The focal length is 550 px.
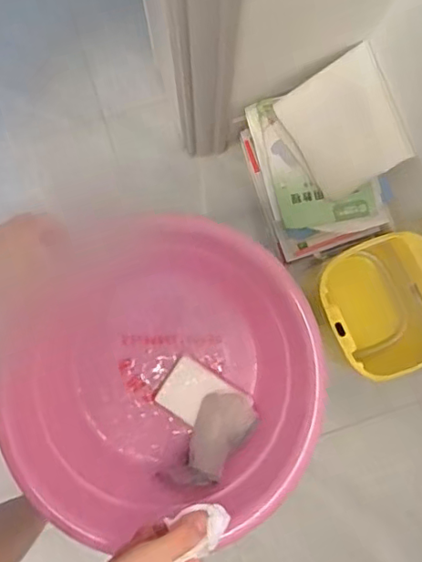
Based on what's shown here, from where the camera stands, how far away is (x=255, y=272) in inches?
24.55

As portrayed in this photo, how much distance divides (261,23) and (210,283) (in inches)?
20.74

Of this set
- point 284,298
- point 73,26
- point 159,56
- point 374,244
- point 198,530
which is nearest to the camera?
point 198,530

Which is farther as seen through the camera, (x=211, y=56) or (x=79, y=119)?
(x=79, y=119)

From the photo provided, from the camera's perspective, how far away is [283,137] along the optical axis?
3.392 feet

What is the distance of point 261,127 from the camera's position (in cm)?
103.8

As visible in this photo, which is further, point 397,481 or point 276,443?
point 397,481

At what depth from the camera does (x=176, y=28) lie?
102.5cm

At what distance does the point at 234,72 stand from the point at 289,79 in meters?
0.114

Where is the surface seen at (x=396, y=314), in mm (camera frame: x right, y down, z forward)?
(321, 55, 961)

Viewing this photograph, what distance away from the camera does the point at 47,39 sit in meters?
1.218

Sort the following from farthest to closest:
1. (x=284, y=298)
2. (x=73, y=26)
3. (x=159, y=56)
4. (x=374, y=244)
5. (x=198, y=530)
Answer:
(x=73, y=26) → (x=159, y=56) → (x=374, y=244) → (x=284, y=298) → (x=198, y=530)

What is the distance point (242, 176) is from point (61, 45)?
526mm

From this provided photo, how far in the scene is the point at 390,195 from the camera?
41.50 inches

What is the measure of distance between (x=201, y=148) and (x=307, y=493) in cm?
78.6

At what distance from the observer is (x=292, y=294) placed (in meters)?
0.611

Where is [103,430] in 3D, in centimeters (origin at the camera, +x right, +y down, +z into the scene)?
(-13.8, 18.8, 73.3)

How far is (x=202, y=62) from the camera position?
1063 millimetres

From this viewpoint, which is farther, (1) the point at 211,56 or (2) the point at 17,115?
(2) the point at 17,115

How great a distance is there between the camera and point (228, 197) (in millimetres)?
1235

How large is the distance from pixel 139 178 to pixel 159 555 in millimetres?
888

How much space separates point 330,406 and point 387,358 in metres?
0.294

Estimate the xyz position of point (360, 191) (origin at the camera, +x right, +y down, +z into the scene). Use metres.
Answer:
(0.293, -0.177, 1.059)
